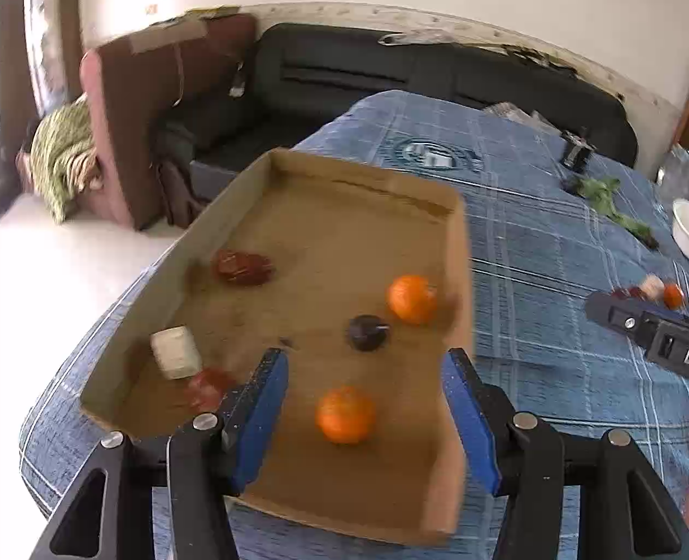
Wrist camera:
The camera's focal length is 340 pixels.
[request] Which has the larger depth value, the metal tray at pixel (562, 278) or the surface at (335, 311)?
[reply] This image doesn't seem to have a metal tray in it.
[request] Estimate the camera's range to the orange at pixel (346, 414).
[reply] roughly 163 millimeters
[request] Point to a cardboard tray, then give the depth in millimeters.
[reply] (313, 222), 305 millimeters
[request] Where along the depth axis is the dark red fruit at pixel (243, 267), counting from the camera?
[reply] roughly 234 millimeters
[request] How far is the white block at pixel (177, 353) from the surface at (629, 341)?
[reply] roughly 378 millimeters
